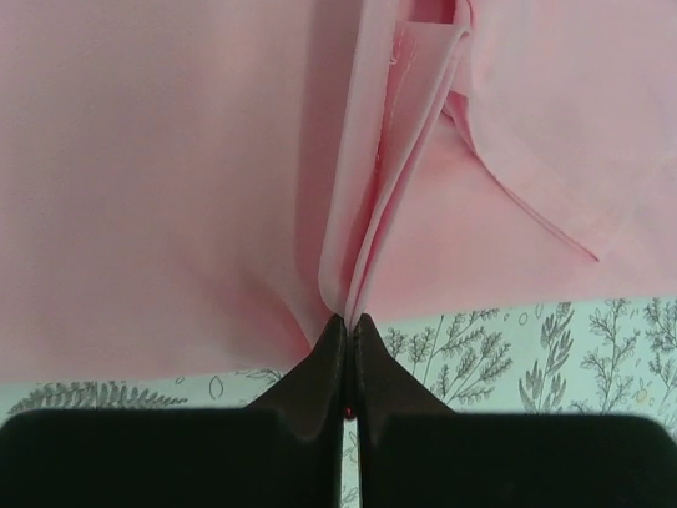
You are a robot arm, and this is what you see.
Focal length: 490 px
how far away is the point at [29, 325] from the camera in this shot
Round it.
~16 centimetres
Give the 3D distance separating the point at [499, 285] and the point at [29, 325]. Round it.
~20 centimetres
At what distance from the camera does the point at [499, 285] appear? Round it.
~24 centimetres
